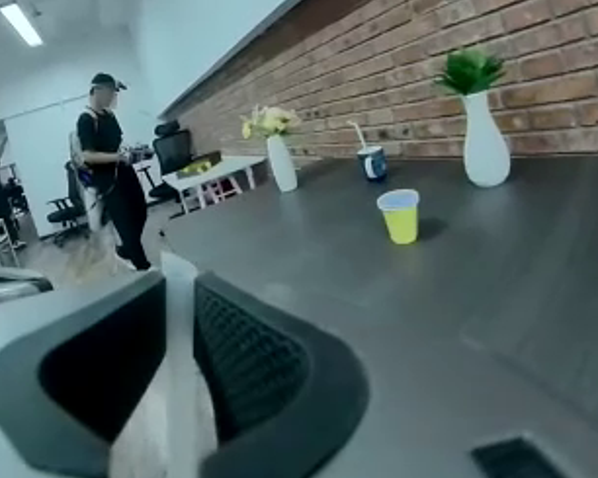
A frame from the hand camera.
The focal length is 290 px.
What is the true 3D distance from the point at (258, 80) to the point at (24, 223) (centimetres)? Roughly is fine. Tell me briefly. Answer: approx 488 centimeters
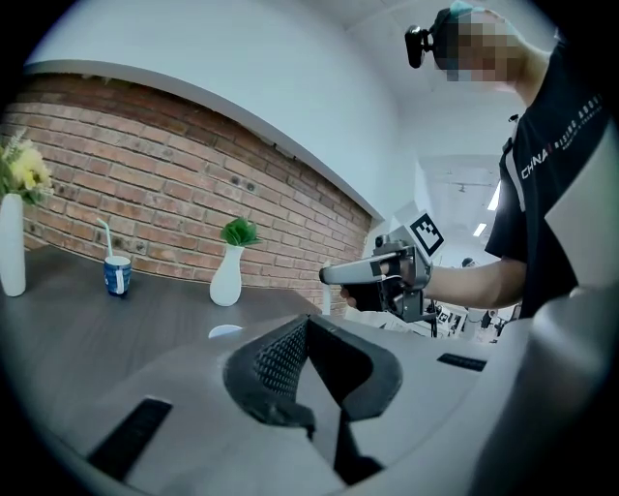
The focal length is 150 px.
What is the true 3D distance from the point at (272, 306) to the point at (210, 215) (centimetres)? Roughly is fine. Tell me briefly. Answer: approx 44 centimeters
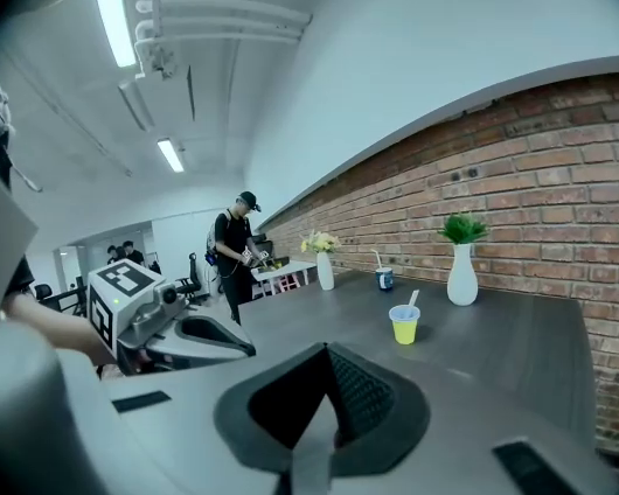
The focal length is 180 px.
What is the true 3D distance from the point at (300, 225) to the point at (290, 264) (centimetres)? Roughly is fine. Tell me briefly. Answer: approx 51 centimeters
